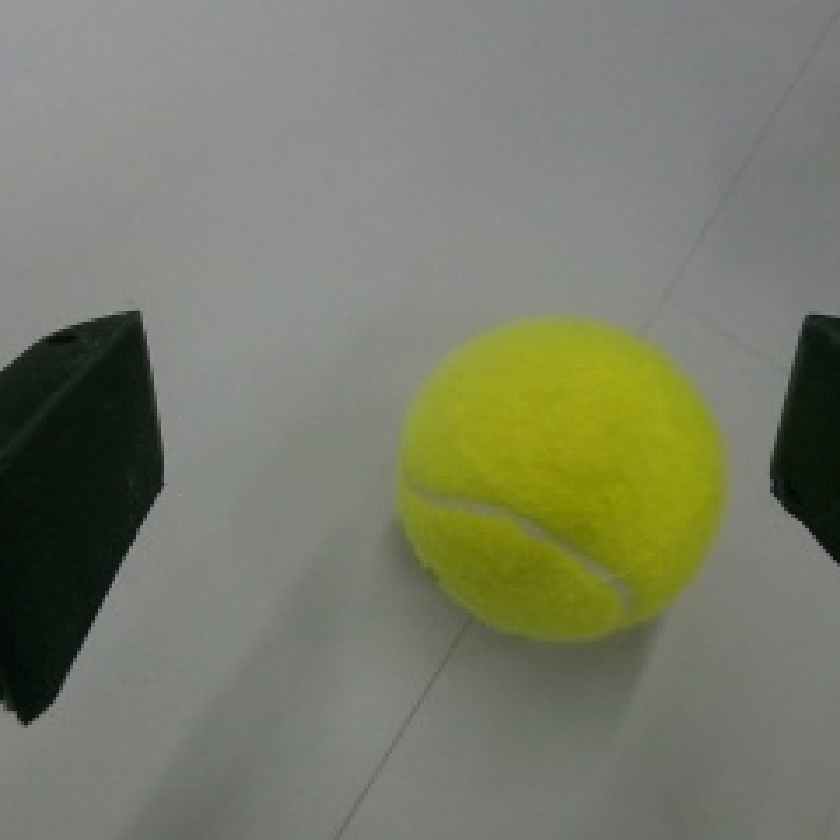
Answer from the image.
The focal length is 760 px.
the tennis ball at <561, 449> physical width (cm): 6
